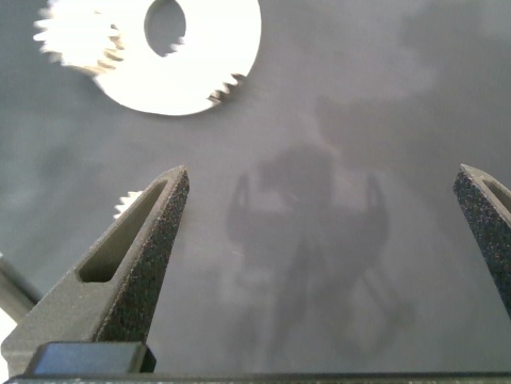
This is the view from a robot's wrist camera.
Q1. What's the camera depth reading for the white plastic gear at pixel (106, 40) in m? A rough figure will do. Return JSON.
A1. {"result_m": 0.26}

